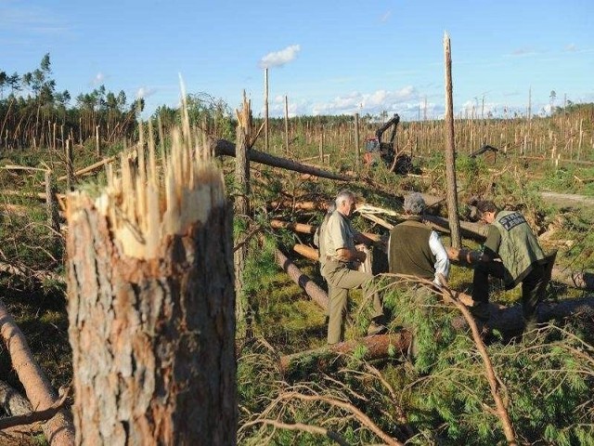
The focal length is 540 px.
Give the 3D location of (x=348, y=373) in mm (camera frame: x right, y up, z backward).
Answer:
(417, -1220, -4352)

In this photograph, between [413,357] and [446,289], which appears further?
[413,357]

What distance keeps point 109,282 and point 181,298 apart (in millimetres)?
200

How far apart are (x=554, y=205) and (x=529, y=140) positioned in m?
17.7

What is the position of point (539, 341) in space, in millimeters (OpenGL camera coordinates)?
(1866, -910, -4137)

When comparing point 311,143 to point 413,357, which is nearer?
point 413,357

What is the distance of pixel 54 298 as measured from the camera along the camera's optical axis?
7.23 m

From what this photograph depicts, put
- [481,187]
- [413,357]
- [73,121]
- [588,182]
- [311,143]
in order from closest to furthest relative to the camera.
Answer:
1. [413,357]
2. [481,187]
3. [588,182]
4. [311,143]
5. [73,121]

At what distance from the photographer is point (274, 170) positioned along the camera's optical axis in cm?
970

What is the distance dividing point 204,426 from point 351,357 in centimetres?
281

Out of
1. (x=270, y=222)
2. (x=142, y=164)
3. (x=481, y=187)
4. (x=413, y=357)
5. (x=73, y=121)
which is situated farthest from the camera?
(x=73, y=121)

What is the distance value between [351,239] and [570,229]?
20.1 feet

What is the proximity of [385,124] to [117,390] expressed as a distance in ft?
46.9

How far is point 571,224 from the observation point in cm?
1013

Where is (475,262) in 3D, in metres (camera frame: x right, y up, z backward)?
(2.26, -0.50, -6.80)

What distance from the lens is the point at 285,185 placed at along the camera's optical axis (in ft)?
30.2

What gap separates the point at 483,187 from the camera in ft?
38.8

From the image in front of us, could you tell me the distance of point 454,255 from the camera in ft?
22.1

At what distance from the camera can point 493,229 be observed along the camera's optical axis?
5336 millimetres

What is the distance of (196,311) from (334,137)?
26.5m

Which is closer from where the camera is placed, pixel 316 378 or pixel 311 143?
pixel 316 378

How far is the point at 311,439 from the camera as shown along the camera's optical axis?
3066 millimetres

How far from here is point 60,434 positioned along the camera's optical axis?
11.2ft
